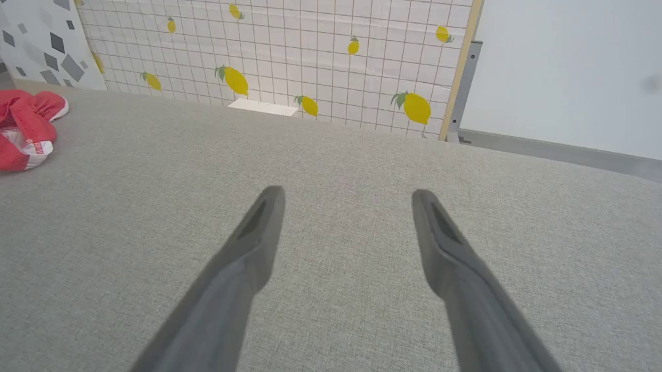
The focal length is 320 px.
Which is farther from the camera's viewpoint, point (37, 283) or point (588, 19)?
point (588, 19)

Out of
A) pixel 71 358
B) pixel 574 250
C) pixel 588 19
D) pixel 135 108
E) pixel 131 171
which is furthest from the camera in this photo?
pixel 588 19

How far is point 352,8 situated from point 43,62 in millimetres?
1261

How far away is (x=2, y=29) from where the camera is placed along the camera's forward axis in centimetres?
119.2

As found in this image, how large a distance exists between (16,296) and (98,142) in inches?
8.73

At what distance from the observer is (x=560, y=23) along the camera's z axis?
0.82 metres

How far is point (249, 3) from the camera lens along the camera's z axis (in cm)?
88.2

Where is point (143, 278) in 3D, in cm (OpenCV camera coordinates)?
(-14.7, 7.3, 26.1)

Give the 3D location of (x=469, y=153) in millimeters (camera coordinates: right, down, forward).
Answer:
(184, -43, 427)

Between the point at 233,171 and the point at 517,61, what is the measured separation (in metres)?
0.91

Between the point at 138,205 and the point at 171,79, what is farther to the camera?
the point at 171,79

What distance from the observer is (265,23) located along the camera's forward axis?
2.966 ft

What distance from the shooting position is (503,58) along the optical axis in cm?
90.6

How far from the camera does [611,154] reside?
3.228 feet

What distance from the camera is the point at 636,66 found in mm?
825

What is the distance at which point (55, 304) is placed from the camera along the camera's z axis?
0.802 ft

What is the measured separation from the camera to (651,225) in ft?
1.08

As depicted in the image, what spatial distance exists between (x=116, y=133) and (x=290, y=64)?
0.62m

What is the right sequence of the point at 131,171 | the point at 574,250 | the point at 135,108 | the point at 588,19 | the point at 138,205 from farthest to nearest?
1. the point at 588,19
2. the point at 135,108
3. the point at 131,171
4. the point at 138,205
5. the point at 574,250

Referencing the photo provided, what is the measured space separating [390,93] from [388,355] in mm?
805

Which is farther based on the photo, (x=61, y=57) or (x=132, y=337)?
(x=61, y=57)

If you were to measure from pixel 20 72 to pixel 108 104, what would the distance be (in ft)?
4.22

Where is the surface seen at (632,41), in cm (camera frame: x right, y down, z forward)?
(79.6, -37.9, 79.4)
